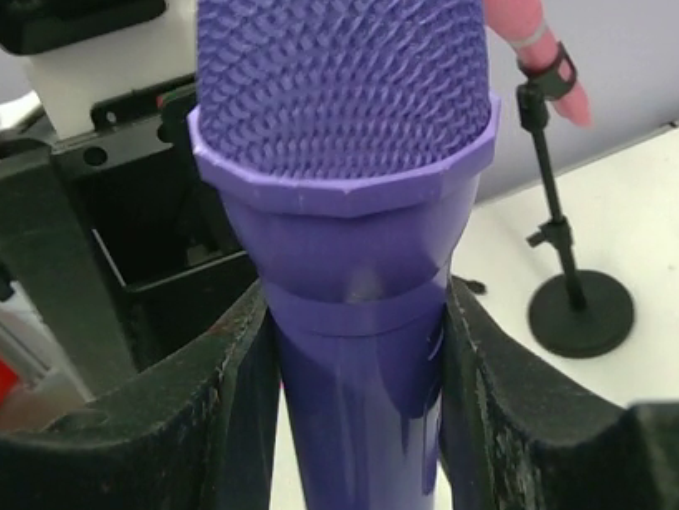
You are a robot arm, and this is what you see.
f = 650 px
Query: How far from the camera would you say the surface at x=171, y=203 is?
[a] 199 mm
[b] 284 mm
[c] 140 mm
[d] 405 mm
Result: a
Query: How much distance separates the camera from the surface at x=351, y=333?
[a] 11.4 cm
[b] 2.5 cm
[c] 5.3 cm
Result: a
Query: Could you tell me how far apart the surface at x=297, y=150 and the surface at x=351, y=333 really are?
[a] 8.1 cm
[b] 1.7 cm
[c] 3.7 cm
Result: c
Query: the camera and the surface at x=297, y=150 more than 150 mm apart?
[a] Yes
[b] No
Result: b
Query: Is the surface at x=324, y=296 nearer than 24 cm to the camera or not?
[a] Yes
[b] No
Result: a
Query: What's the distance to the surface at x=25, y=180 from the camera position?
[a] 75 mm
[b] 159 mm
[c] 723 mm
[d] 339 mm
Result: b
